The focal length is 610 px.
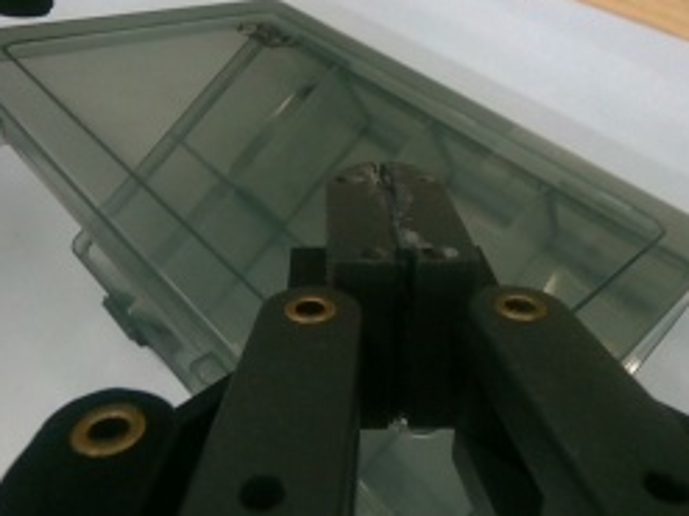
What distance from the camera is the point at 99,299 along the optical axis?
29.4cm

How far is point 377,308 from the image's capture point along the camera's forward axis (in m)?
0.086

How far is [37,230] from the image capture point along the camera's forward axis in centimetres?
32.7

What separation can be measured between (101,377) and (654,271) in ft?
0.756

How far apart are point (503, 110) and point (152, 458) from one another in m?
0.230

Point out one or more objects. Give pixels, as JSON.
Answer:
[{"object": "box", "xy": [163, 104]}]

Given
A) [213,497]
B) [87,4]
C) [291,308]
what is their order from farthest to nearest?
1. [87,4]
2. [291,308]
3. [213,497]

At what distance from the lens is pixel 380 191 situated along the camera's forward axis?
11.1cm

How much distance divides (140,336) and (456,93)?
0.161 m

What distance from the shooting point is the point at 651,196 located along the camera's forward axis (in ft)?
0.661

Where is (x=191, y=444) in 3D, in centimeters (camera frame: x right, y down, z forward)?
(-1.6, 2.0, 6.4)

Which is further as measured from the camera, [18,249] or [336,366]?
[18,249]

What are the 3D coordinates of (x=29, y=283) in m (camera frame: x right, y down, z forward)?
(-0.165, 0.013, 0.315)

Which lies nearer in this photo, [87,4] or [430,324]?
[430,324]

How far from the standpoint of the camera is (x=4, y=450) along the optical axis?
0.283m

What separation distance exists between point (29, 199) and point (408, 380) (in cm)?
31.7

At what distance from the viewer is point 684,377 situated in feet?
0.651

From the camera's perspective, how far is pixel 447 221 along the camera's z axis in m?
0.096
